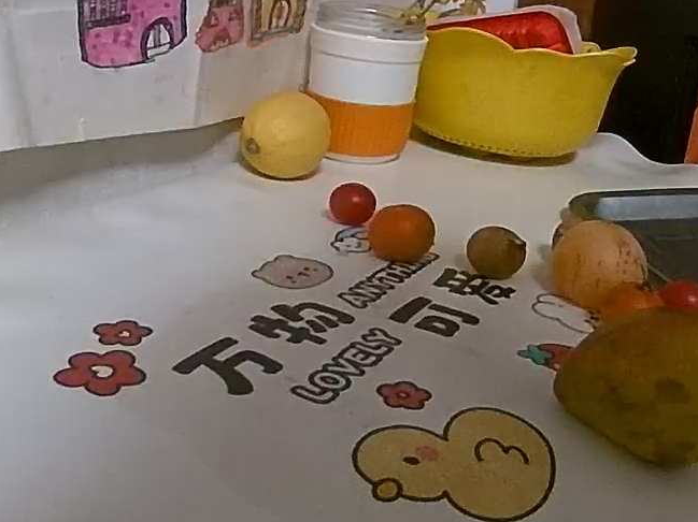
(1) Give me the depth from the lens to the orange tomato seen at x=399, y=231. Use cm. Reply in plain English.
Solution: The depth is 38.3 centimetres.
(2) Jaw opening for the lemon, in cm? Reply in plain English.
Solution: Maybe 5.8 centimetres.
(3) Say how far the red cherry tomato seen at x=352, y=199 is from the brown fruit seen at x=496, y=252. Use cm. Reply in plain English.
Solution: Looks like 9.1 centimetres.
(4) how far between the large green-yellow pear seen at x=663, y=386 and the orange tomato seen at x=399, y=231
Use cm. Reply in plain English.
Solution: Around 18.1 centimetres.
